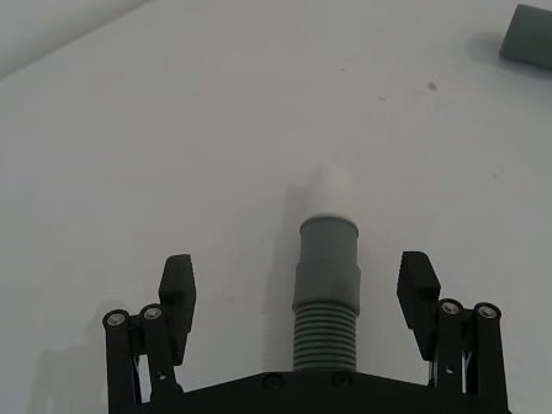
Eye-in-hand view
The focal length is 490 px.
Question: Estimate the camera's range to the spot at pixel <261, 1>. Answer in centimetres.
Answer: about 31 cm

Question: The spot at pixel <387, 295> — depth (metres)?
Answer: about 0.20 m

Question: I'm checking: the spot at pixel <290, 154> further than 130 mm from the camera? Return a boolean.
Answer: true

